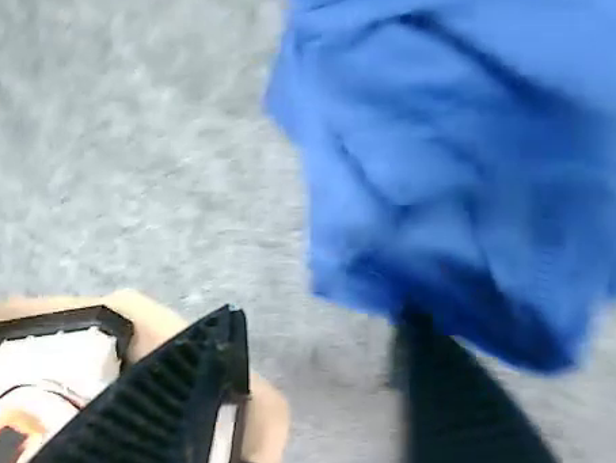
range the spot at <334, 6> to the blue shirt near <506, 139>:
1.8 in
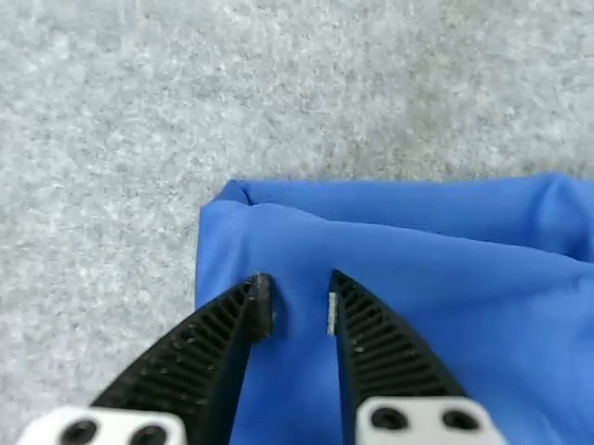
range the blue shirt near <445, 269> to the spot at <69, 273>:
4.5 in
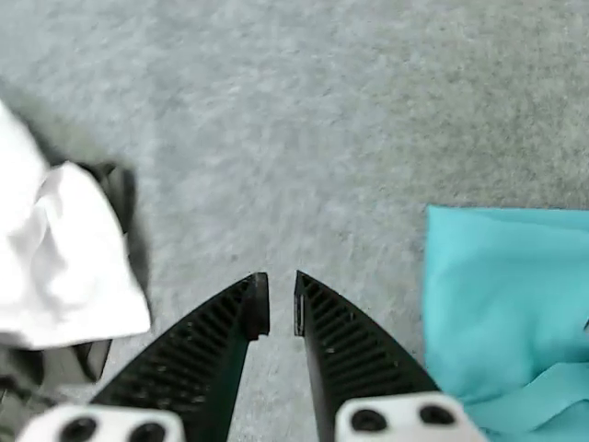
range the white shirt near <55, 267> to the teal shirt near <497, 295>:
10.9 in
